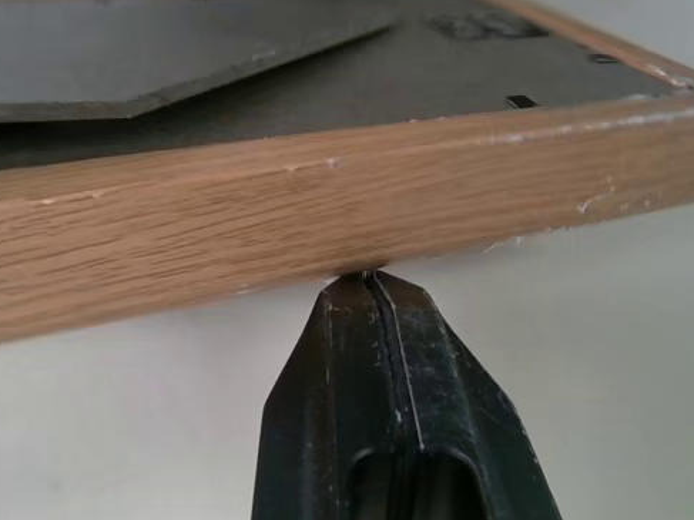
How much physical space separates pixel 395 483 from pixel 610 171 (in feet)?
0.22

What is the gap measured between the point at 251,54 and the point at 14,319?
56 mm

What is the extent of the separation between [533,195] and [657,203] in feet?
0.09

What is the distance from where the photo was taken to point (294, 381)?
0.07 metres

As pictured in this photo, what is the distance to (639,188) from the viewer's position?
0.332 ft

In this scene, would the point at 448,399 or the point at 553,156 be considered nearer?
the point at 448,399

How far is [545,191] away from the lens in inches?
3.74

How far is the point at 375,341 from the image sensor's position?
72 mm

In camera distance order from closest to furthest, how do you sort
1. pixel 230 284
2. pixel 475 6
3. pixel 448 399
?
pixel 448 399
pixel 230 284
pixel 475 6

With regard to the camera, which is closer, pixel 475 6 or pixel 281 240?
pixel 281 240

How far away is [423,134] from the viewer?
0.280 feet

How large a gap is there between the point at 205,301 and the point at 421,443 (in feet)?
0.14

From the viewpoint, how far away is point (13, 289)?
0.248 feet

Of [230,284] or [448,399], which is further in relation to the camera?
[230,284]

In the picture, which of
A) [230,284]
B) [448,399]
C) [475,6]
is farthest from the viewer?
[475,6]

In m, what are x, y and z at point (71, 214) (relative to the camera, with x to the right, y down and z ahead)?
(-0.036, -0.006, 0.072)

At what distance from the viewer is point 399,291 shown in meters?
0.08

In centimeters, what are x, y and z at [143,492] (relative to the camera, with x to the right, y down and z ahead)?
(-4.0, 4.5, 10.7)

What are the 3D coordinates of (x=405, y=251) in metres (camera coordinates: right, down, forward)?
(0.009, -0.001, 0.091)

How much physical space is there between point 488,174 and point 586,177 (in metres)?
0.02

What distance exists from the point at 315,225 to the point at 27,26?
7.6cm

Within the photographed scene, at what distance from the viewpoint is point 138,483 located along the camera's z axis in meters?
0.11

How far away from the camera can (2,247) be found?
0.236ft
